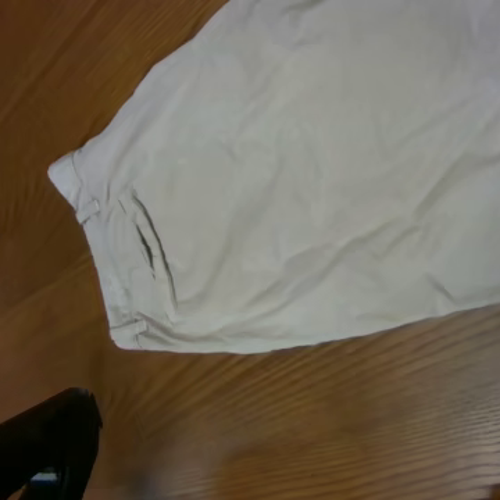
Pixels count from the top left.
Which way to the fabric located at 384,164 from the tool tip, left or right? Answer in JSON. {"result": "right"}
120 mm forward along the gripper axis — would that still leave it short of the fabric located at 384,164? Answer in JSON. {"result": true}
